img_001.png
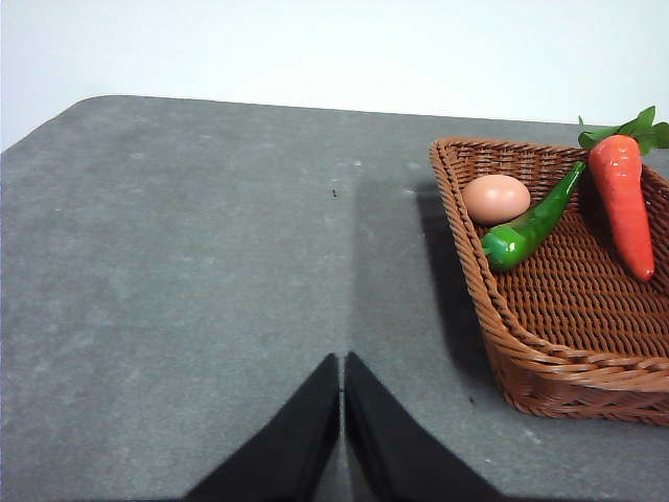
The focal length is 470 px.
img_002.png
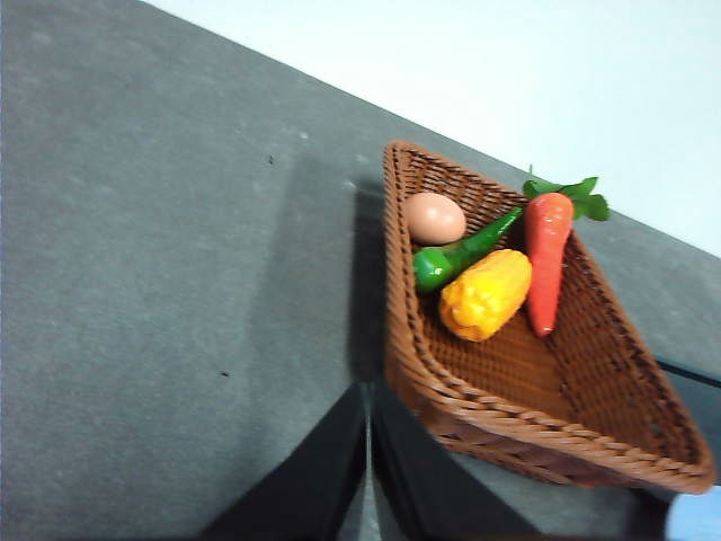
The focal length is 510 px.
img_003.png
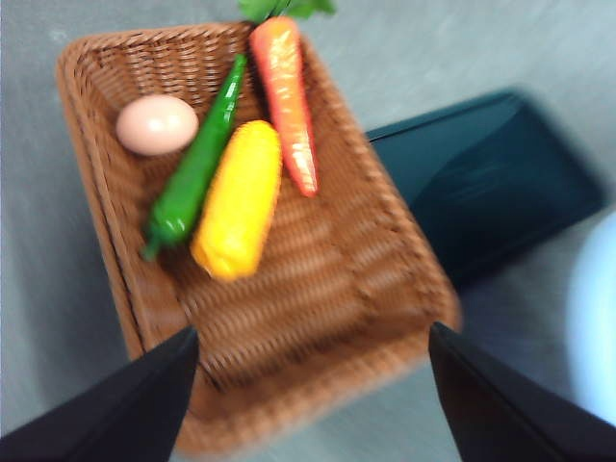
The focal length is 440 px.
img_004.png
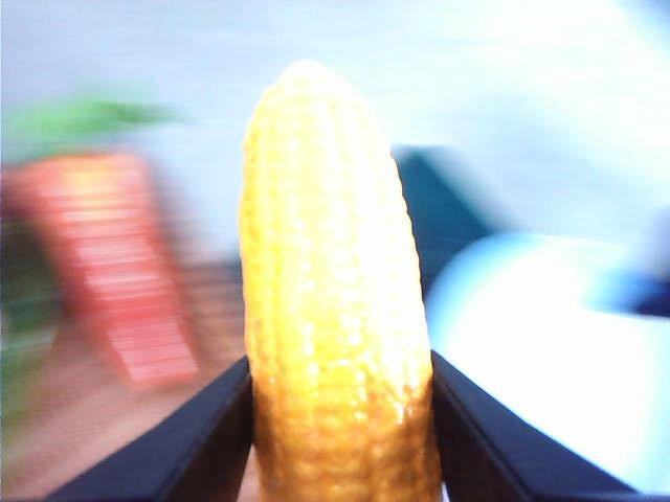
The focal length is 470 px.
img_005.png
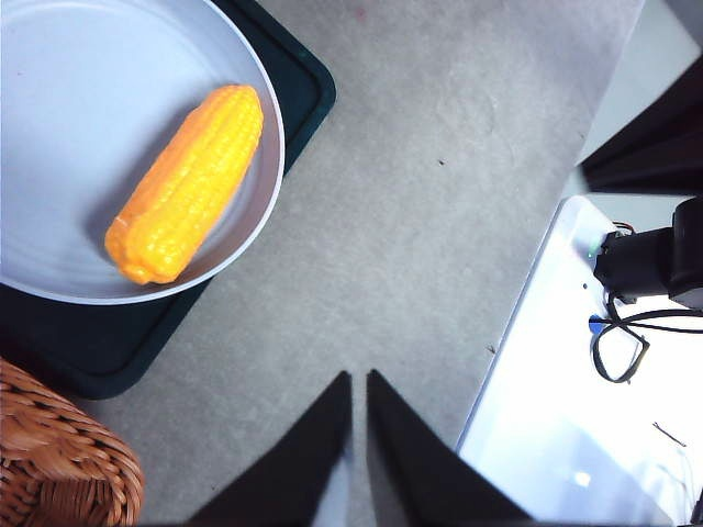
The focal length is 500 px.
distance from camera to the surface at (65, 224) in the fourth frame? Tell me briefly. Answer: The camera is 0.257 metres from the surface at (65, 224) in the fourth frame.
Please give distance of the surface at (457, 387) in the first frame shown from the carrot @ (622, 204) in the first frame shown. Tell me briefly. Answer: 0.227 metres or so.
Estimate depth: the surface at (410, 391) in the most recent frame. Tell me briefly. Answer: Estimated at 0.378 metres.
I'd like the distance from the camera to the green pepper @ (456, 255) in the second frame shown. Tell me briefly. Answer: It's roughly 0.386 metres from the lens.
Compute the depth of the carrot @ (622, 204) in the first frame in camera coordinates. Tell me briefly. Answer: That's 0.388 metres.
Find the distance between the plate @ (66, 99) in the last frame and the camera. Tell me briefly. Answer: The depth is 0.290 metres.
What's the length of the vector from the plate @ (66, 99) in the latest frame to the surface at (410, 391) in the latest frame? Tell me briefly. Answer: ~0.296 metres
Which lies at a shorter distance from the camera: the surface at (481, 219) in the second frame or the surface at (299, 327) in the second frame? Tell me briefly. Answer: Going with the surface at (299, 327) in the second frame.
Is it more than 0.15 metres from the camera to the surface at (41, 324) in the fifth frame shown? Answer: yes
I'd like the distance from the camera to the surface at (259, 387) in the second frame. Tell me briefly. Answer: About 0.268 metres.
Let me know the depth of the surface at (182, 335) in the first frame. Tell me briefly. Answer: Somewhere near 0.300 metres.
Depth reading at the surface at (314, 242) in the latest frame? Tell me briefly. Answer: Maybe 0.356 metres.
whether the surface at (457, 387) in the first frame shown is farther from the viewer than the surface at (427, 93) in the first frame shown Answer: no
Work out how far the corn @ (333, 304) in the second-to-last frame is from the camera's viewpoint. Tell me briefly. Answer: Looks like 0.091 metres.
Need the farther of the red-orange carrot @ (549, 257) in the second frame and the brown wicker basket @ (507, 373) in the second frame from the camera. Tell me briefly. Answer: The red-orange carrot, it's more distant.
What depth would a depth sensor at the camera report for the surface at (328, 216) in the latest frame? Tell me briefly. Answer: Estimated at 0.365 metres.
